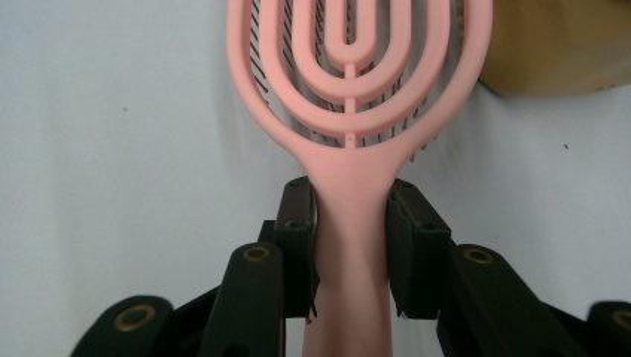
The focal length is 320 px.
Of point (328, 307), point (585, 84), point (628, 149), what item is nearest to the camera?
point (328, 307)

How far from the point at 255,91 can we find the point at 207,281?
77 mm

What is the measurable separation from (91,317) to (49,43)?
109mm

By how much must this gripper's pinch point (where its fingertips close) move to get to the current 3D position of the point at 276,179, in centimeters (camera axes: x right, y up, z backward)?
(-2.4, 0.8, -1.4)

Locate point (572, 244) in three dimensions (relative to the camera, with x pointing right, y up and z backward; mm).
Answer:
(104, -26, -129)

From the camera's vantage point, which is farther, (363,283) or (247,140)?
(247,140)

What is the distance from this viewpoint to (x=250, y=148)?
0.418ft

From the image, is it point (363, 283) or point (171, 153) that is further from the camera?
point (171, 153)

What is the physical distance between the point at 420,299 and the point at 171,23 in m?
0.135

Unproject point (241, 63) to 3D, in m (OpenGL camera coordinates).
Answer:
(-0.019, 0.030, -0.084)

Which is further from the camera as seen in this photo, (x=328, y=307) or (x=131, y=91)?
(x=131, y=91)

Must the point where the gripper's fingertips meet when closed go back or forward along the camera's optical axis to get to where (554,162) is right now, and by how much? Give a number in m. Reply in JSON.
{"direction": "forward", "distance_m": 0.020}

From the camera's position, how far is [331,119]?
0.080 metres

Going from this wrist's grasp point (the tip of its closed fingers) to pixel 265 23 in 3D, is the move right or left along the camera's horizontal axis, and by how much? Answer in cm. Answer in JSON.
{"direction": "left", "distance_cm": 2.2}

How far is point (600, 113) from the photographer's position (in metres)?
0.135

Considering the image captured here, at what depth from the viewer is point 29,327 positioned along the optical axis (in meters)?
0.119

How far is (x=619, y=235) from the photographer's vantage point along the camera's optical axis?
0.131 m

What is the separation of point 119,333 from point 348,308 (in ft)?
0.152

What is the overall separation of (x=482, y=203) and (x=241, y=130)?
10.1 cm

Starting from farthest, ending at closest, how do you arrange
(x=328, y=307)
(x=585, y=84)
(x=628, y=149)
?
1. (x=628, y=149)
2. (x=585, y=84)
3. (x=328, y=307)

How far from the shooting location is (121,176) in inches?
4.91

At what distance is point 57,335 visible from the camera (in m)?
0.119

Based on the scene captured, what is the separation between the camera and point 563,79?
0.108 meters

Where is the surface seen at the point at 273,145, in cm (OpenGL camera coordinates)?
(-1.6, 1.4, -12.8)

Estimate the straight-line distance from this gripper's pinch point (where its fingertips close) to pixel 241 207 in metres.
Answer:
0.039

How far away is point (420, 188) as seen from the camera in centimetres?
12.9

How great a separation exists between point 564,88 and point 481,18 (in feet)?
0.207
